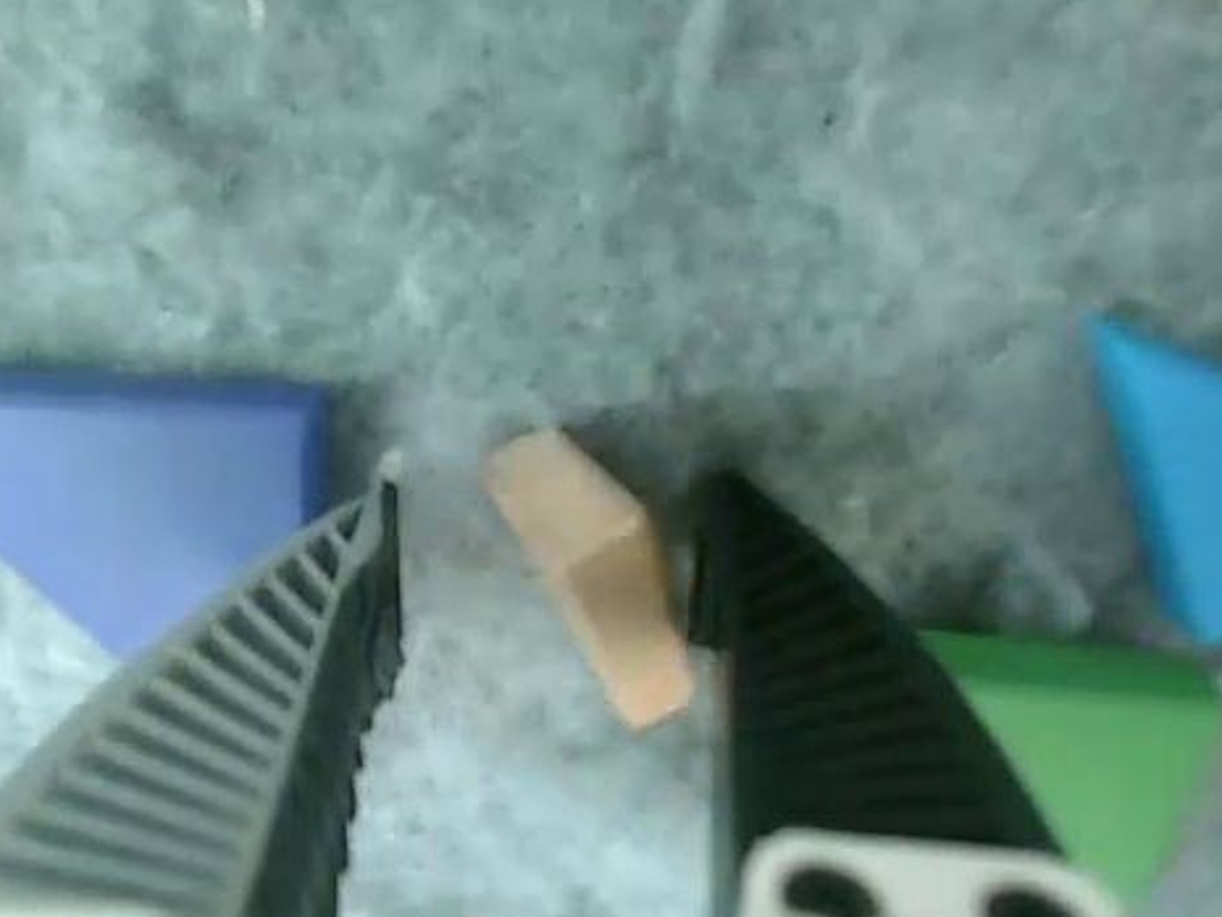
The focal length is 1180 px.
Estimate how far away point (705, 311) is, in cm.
11.5
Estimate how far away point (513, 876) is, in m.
0.145
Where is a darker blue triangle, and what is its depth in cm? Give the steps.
Position in the image: (103, 476)
Edge pixels: (57, 606), (73, 365)
Size in pixels = sqrt((73 - 57)^2 + (606 - 365)^2) = 242 px
Physical size ≈ 2.7 cm
Depth = focal length * physical size / size in pixels = 1180 * 2.7 / 242 = 13.2 cm
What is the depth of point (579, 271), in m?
0.115
